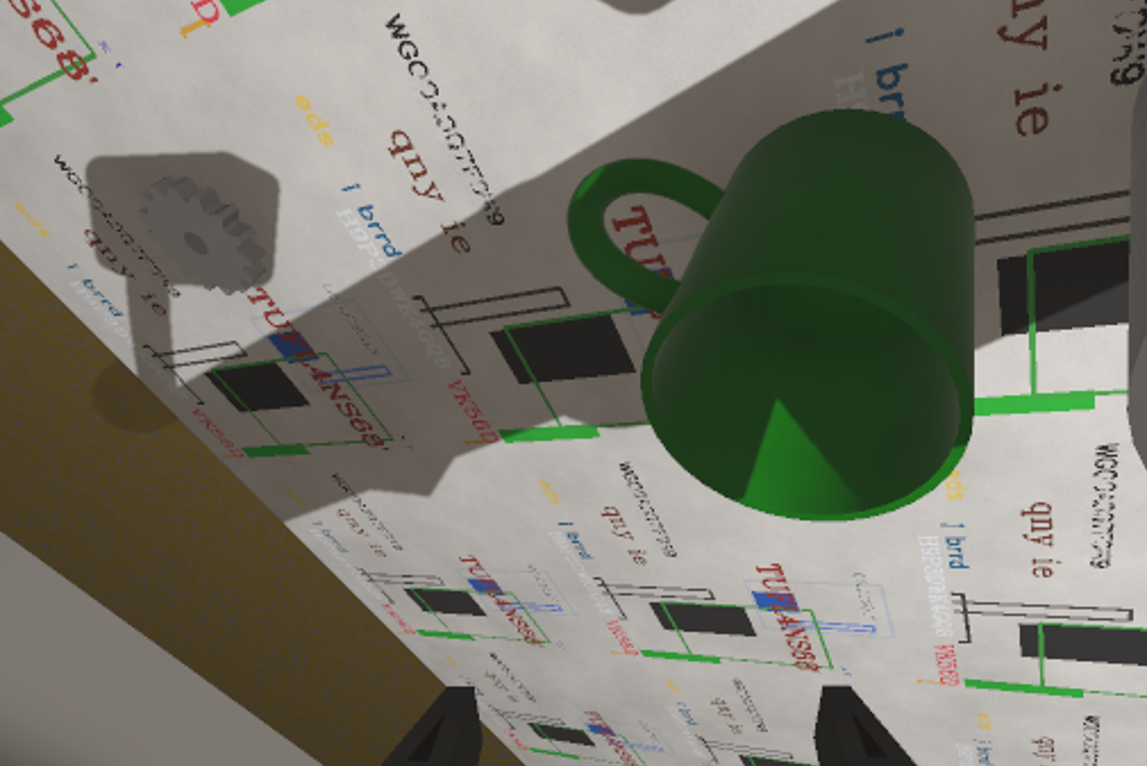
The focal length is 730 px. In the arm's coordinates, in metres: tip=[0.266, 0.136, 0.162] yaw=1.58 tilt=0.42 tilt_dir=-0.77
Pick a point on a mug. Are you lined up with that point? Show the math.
Mug: pixel (798, 355)
Where the gripper would land: (803, 226)
Error right in the image ≈ 0.007 m
Error up in the image ≈ -0.040 m
Image right, in the arm's axes = (cos(yaw), sin(yaw)) = (cos(1.58), sin(1.58)) = (-0.009, 1.000)
Image up, in the arm's axes = (-sin(yaw), cos(yaw)) = (-1.000, -0.009)
Move = error right × image right + error up × image up = 0.007 × (-0.009, 1.000) + (-0.040) × (-1.000, -0.009) = (0.040, 0.007) m
New position = tip + move = (0.266, 0.136) + (0.040, 0.007) = (0.306, 0.143) m
Distance to move = √(0.040² + 0.007²) = 0.041 m
Lined up (within 0.02 m)? 0.041 ≥ 0.02, so no
